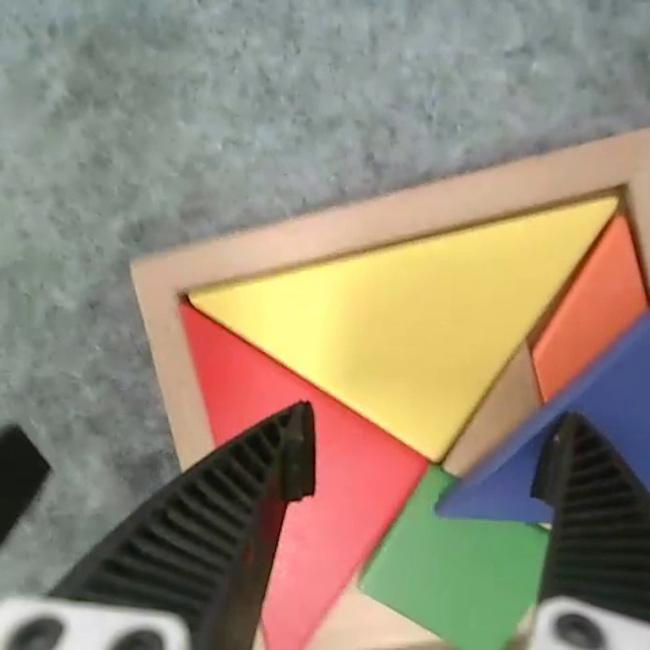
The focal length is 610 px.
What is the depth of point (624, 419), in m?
0.12
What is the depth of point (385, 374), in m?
0.14
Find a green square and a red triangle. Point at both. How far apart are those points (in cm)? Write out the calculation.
Green square: at (463, 569), depth ≈ 13.9 cm
Red triangle: at (363, 496), depth ≈ 14.1 cm
Gap across the image ≈ 2.8 cm
Depth gap = 14.1 - 13.9 = 0.2 cm
Straight-line distance = sqrt(gap across the image^2 + depth gap^2) = sqrt(2.8^2 + 0.2^2) = 2.8 cm
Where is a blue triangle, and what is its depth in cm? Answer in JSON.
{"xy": [619, 413], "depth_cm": 12.4}
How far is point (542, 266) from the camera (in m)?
0.13
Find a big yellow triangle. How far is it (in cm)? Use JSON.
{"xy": [423, 317], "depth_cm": 13.5}
